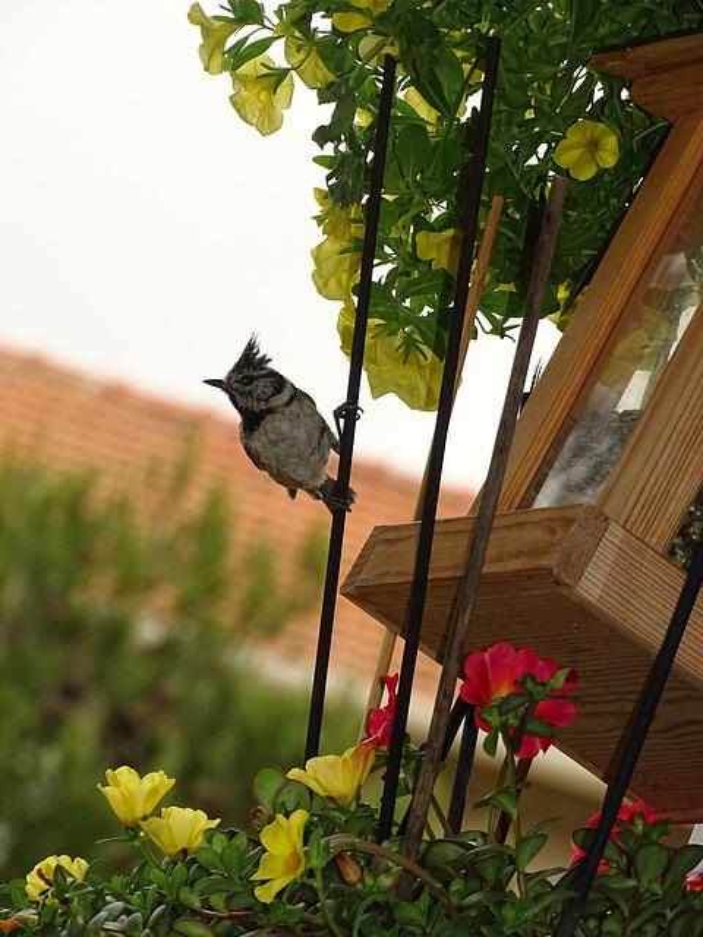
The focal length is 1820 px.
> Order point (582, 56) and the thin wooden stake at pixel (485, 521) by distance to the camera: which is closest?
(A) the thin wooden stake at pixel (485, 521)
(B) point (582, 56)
A
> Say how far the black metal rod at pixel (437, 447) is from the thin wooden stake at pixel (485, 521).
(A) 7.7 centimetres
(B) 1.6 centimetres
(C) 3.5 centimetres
A
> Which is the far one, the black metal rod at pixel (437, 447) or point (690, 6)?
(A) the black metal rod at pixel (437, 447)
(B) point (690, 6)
B
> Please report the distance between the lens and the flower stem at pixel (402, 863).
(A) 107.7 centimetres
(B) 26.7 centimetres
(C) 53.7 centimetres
A
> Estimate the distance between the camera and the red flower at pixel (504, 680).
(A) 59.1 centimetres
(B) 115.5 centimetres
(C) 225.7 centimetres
B
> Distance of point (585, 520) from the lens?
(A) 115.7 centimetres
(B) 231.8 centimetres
A
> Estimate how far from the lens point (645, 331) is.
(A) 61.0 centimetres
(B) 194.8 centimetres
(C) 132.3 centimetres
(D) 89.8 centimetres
C
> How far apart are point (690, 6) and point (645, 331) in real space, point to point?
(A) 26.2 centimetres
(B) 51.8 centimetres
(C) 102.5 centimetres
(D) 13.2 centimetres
A
